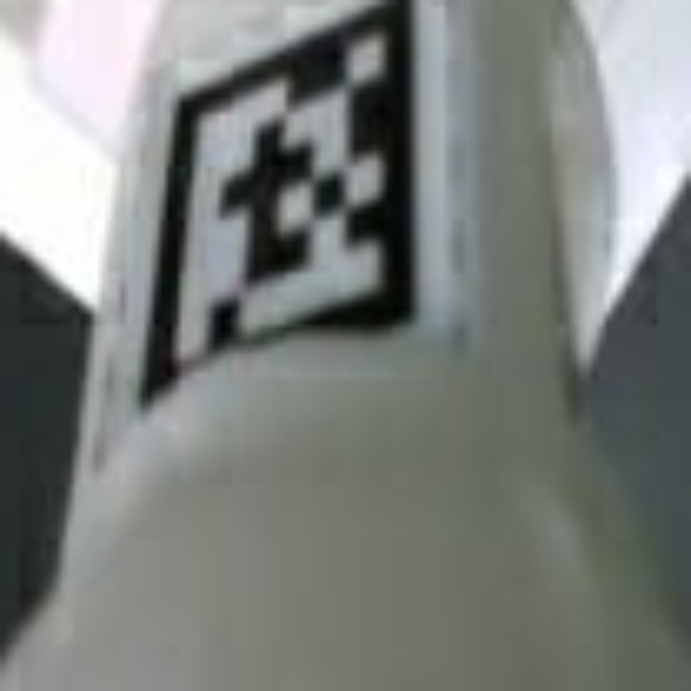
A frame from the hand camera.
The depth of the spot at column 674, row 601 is 236 millimetres.
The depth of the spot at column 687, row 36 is 156 millimetres.
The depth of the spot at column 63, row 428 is 222 millimetres.
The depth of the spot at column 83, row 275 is 174 millimetres.
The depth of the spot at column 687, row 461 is 223 millimetres.
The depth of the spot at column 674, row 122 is 161 millimetres.
